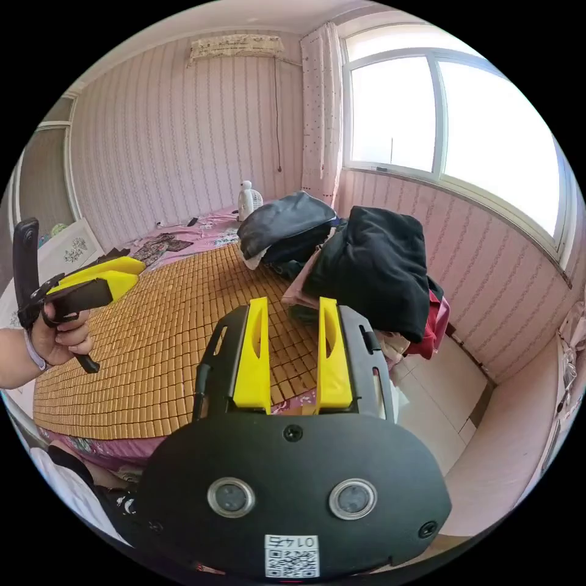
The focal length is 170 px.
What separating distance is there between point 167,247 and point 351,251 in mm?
1175

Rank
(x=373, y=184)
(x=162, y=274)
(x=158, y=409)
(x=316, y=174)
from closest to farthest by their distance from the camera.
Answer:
(x=158, y=409)
(x=162, y=274)
(x=373, y=184)
(x=316, y=174)

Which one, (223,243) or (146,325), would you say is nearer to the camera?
(146,325)

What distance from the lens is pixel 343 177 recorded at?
1.44 m

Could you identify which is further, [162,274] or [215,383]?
[162,274]

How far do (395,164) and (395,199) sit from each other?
0.42 m

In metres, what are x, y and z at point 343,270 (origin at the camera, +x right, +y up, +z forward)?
(0.091, 0.050, 0.303)

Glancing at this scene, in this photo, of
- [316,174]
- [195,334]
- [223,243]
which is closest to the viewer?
[195,334]

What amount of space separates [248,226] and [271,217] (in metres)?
0.09

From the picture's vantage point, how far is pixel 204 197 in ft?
4.96

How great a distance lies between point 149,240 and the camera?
1.08 metres

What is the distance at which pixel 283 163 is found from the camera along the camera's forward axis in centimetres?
162.1

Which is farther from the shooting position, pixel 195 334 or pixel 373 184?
pixel 373 184

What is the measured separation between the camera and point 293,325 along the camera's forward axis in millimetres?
437

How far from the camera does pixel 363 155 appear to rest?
1.29 metres

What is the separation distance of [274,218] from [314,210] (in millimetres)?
127

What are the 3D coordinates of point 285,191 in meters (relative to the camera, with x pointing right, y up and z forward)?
(-0.100, 1.304, 1.852)

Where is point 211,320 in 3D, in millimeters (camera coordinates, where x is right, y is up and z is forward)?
(-241, -63, 462)

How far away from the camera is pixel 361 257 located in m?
0.29

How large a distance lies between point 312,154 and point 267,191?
2.204 feet

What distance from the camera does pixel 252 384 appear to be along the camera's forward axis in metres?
0.06

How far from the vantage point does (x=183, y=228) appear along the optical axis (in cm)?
122.1

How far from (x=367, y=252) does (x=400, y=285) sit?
0.09 meters
